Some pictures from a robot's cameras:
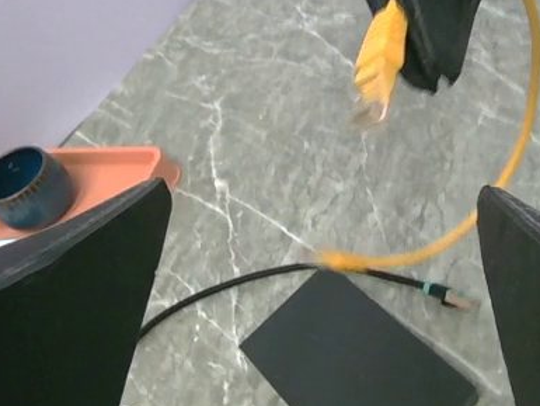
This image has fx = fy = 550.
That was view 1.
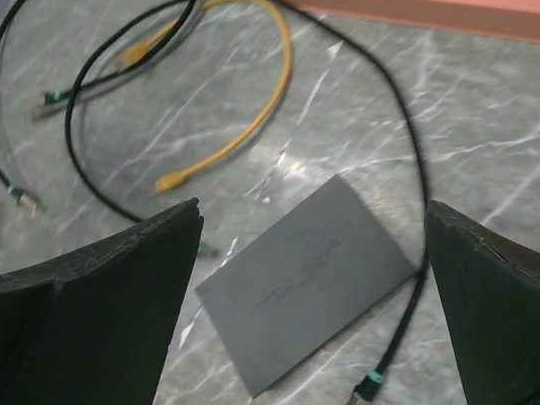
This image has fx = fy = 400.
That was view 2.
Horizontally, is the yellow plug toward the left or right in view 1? Right
